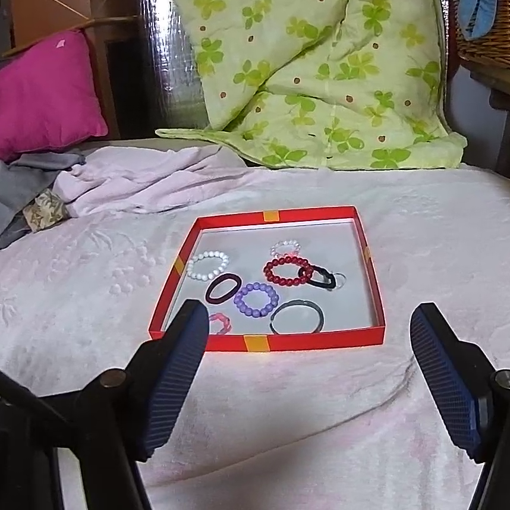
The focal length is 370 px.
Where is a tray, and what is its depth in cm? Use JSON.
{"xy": [331, 236], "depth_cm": 56.6}
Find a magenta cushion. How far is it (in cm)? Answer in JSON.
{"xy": [44, 104], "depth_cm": 76.7}
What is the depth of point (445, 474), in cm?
23.6
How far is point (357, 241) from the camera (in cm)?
54.9
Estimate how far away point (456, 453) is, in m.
0.250
